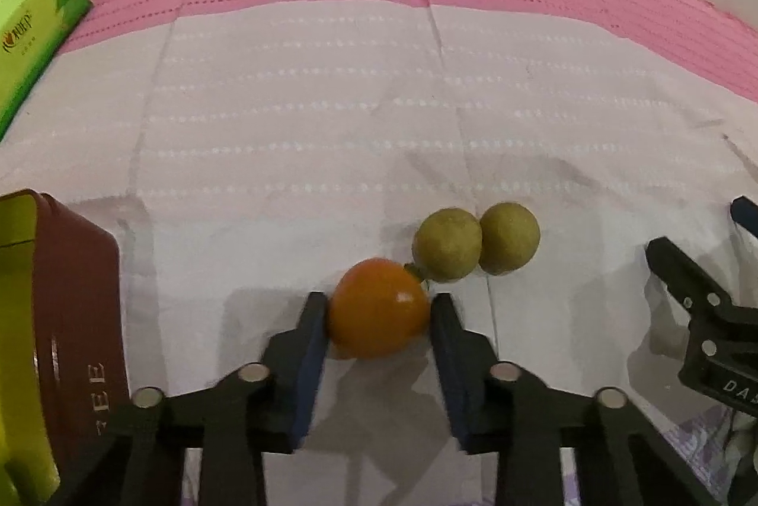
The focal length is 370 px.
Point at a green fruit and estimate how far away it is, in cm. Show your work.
Position in the image: (447, 244)
Opposite edges: (447, 208), (447, 281)
Apparent span = 281 - 208 = 73 px
Real span ≈ 2.5 cm
Distance from the camera = focal length · real span / apparent span = 370 · 2.5 / 73 = 12.7 cm
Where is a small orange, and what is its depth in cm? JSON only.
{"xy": [377, 303], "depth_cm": 10.4}
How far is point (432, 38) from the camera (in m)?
0.182
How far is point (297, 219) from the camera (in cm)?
14.1
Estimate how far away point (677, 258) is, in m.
0.124
